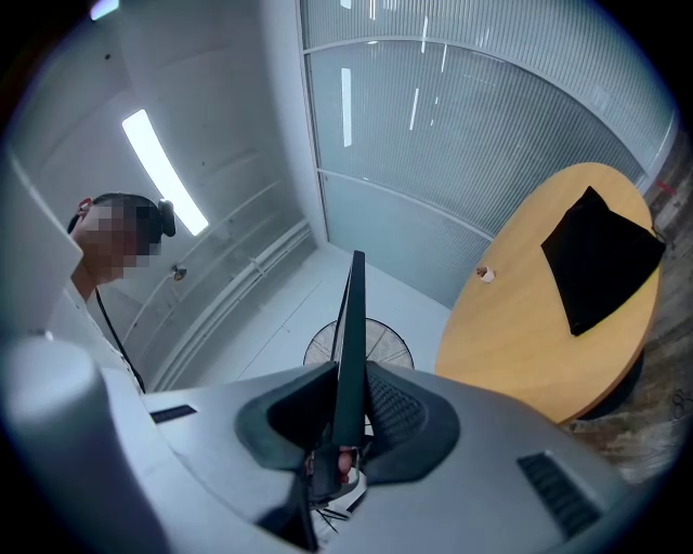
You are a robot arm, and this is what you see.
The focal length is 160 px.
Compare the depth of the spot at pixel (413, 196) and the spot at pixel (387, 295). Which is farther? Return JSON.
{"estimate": "spot at pixel (387, 295)"}
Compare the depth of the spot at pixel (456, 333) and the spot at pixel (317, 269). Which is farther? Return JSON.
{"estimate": "spot at pixel (317, 269)"}
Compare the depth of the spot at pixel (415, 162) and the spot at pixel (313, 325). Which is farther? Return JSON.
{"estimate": "spot at pixel (313, 325)"}
